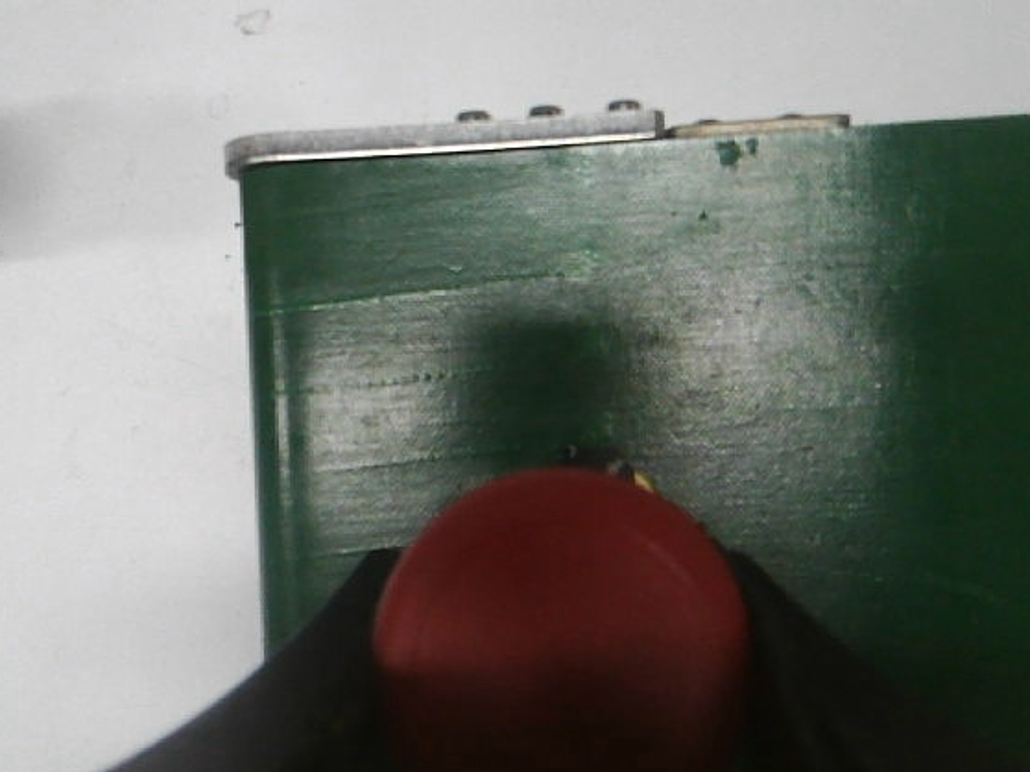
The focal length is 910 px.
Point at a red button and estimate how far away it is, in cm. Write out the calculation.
Pixel: (560, 636)
Edges: (379, 668), (744, 668)
Size in pixels = 744 - 379 = 365 px
Real size: about 3.7 cm
Distance = focal length * real size / size in pixels = 910 * 3.7 / 365 = 9.2 cm
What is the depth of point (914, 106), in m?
0.23
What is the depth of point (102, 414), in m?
0.24
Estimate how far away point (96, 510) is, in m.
0.24
